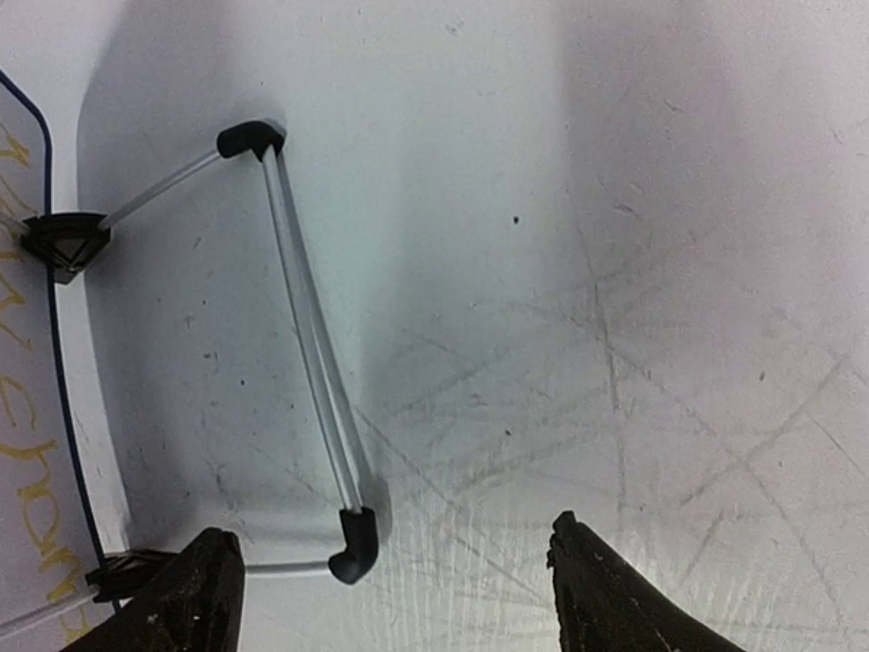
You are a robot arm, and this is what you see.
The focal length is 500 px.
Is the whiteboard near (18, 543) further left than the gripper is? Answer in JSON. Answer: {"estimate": true}
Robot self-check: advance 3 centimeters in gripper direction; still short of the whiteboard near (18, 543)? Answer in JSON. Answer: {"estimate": false}
